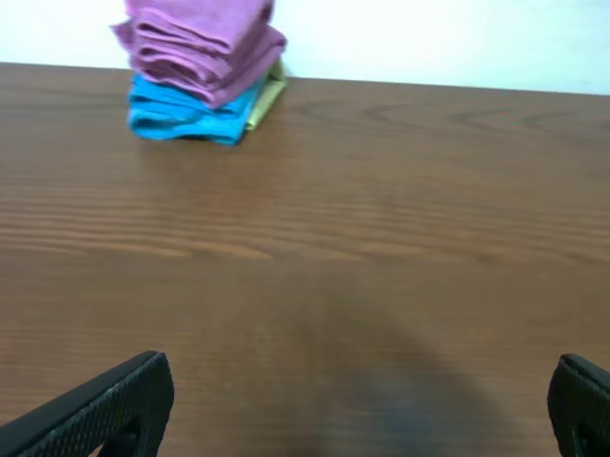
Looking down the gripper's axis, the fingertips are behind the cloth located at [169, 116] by 13.9 in.
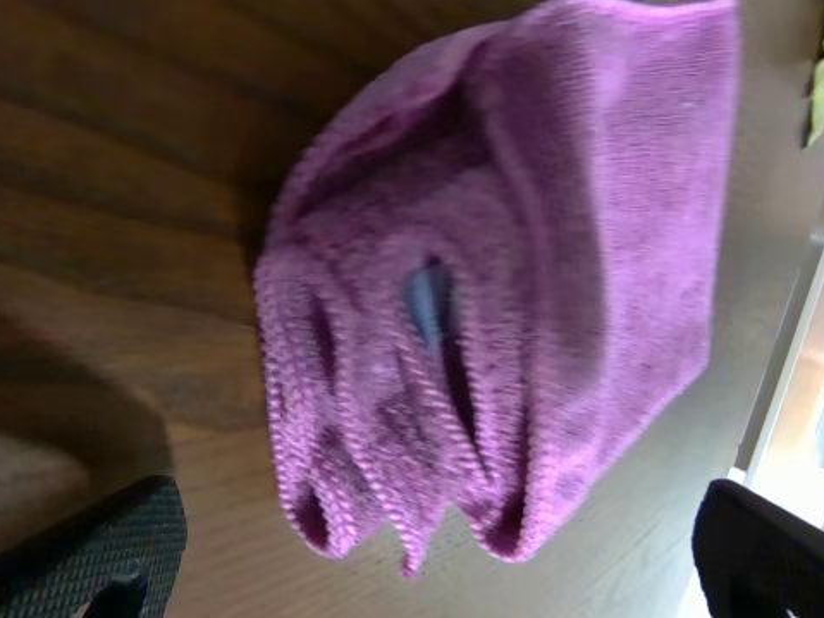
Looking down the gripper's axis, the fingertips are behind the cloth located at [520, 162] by 1.3 in.
